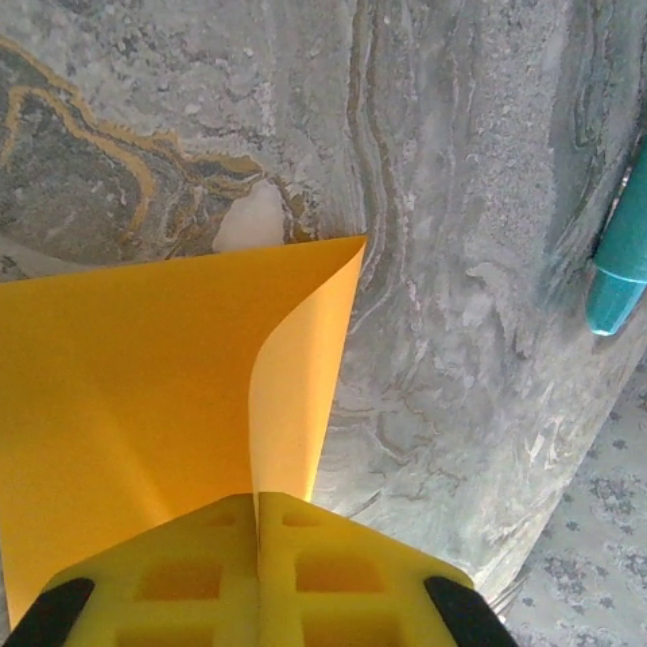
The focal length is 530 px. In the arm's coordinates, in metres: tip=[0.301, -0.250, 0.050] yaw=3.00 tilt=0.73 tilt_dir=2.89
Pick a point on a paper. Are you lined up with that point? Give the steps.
Paper: pixel (155, 390)
Going straight down, the gripper lands at: (156, 431)
Gap right in the image ≈ 0.002 m
Gap up in the image ≈ 0.010 m
Image right, in the arm's axes = (cos(yaw), sin(yaw)) = (cos(3.00), sin(3.00)) = (-0.990, 0.141)
Image up, in the arm's axes = (-sin(yaw), cos(yaw)) = (-0.141, -0.990)
Move = gap right × image right + gap up × image up = 0.002 × (-0.990, 0.141) + 0.010 × (-0.141, -0.990) = (-0.003, -0.010) m
Target = tip + move = (0.301, -0.250) + (-0.003, -0.010) = (0.298, -0.260) m
Distance to move = √((-0.003)² + (-0.010)²) = 0.010 m
Lined up (within 0.02 m)? 0.010 < 0.02, so yes
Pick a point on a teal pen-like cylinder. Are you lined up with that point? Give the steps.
Teal pen-like cylinder: pixel (635, 252)
Going straight down, the gripper lands at: (156, 431)
Gap right in the image ≈ 0.263 m
Gap up in the image ≈ -0.025 m (measured in the arm's xy plane; from this camera angle, the point appears above the landing spot)
Image right, in the arm's axes = (cos(yaw), sin(yaw)) = (cos(3.00), sin(3.00)) = (-0.990, 0.141)
Image up, in the arm's axes = (-sin(yaw), cos(yaw)) = (-0.141, -0.990)
Move = gap right × image right + gap up × image up = 0.263 × (-0.990, 0.141) + (-0.025) × (-0.141, -0.990) = (-0.257, 0.062) m
Target = tip + move = (0.301, -0.250) + (-0.257, 0.062) = (0.044, -0.188) m
Distance to move = √((-0.257)² + 0.062²) = 0.264 m
Lined up (within 0.02 m)? 0.264 ≥ 0.02, so no
